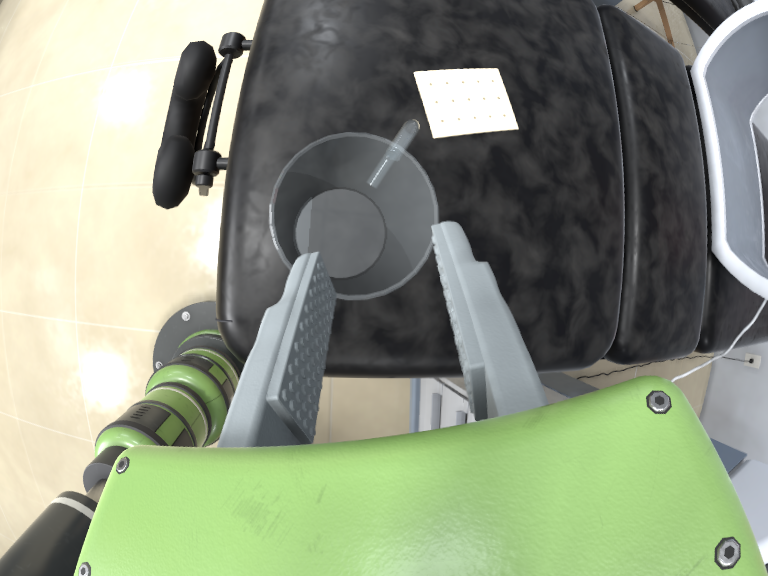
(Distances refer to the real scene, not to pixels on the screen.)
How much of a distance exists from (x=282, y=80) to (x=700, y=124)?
875 mm

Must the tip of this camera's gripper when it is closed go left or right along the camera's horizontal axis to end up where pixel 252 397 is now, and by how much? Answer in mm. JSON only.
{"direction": "left", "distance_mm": 30}

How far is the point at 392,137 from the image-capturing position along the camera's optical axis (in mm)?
367

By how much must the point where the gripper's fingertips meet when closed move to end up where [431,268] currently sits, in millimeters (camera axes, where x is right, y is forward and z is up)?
(54, 241, 5)

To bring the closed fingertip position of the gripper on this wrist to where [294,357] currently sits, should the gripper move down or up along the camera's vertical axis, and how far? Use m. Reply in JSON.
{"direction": "down", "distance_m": 0.035}

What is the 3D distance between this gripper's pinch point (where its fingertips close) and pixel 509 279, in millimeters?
302

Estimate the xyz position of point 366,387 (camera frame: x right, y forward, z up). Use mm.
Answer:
(-54, 1058, -308)

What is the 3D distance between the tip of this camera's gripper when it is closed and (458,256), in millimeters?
48

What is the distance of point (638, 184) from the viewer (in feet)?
1.502

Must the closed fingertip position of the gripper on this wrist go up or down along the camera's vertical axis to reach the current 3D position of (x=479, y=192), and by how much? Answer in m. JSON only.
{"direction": "up", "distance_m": 0.095}

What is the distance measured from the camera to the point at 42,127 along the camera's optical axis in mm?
760

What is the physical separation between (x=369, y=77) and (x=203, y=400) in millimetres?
665

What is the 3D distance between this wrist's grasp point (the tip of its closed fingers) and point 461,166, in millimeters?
285

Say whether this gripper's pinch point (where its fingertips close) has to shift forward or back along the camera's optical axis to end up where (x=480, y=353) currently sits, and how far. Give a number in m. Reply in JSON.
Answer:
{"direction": "back", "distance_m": 0.073}

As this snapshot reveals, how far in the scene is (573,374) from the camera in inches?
47.77

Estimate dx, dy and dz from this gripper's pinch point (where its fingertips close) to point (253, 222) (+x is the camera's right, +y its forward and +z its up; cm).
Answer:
(-13.7, 20.4, 5.3)

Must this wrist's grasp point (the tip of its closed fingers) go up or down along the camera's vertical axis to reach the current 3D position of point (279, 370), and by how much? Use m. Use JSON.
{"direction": "down", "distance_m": 0.037}

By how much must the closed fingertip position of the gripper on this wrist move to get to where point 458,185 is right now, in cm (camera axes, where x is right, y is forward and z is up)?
(8.7, 24.0, 10.1)

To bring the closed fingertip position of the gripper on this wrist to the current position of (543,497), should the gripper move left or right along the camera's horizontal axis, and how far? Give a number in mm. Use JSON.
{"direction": "right", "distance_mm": 20}

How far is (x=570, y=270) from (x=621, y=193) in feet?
0.562
